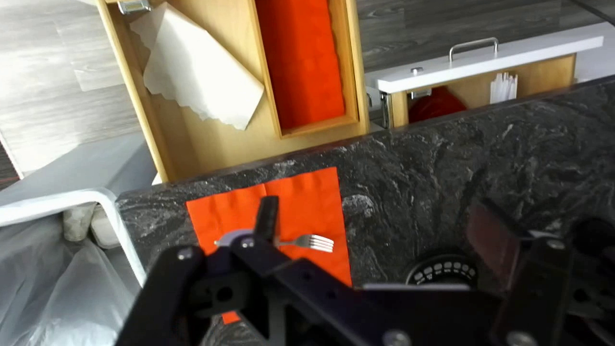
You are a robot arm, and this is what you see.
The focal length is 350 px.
The white paper at (195,73) has a width of 130 millimeters.
